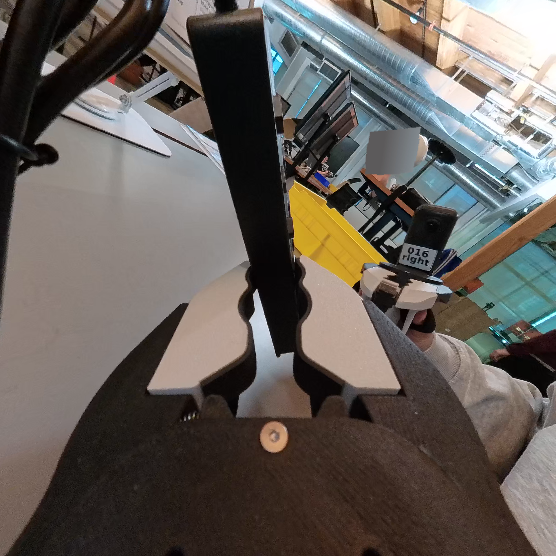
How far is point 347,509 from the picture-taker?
0.134 ft

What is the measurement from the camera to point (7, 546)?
82 mm

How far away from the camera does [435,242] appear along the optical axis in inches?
11.26

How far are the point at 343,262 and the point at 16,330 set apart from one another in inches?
17.67

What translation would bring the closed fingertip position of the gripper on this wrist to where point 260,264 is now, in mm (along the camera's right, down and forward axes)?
(-7, 2, -36)

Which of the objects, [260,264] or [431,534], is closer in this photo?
[431,534]

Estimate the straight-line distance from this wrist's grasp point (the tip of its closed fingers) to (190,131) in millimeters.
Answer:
694

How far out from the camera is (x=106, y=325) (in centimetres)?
15.3

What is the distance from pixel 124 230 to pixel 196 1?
0.332 metres

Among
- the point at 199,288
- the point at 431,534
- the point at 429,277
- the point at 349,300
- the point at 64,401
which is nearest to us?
the point at 431,534

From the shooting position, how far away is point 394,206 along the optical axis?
1649 millimetres

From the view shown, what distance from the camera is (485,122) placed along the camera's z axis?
3.494 m

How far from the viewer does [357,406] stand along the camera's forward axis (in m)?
0.063

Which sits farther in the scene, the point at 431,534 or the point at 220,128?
the point at 220,128

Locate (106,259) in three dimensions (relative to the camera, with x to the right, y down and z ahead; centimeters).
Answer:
(-14.0, -1.5, 19.0)

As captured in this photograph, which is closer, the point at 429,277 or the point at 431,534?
the point at 431,534

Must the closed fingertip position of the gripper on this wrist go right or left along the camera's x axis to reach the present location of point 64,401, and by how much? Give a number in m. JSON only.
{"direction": "left", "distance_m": 0.105}

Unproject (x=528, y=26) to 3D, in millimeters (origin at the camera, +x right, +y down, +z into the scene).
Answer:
(1924, -1935, 1793)

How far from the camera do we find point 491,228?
195.67 inches

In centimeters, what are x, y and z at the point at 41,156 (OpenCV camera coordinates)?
(-6.4, -3.3, 6.3)

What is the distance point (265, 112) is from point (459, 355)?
417 mm

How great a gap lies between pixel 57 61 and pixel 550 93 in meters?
4.522

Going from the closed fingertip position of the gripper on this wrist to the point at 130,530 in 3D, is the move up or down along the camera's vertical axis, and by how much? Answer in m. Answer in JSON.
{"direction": "down", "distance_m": 0.050}

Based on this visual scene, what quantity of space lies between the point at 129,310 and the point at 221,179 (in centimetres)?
44.5

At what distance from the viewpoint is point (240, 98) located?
0.226ft

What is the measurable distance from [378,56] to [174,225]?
589.7 centimetres

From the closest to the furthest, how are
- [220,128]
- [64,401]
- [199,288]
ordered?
[220,128] < [64,401] < [199,288]
